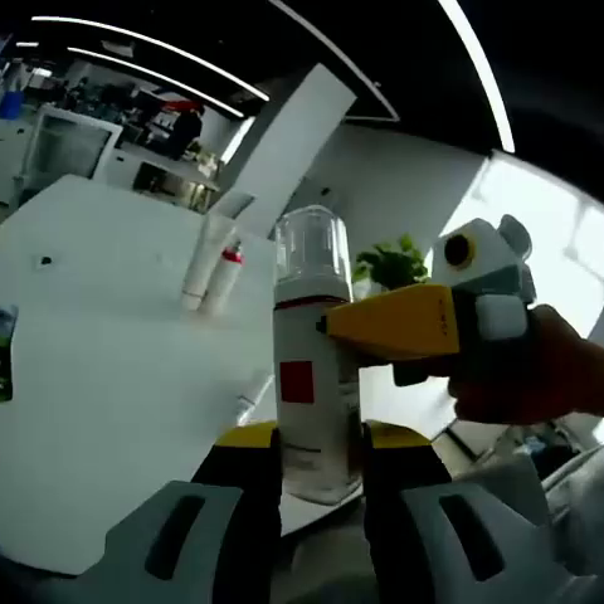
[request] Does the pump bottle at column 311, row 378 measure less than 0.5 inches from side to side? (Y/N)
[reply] N
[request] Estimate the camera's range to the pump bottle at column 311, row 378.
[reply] 0.086 meters
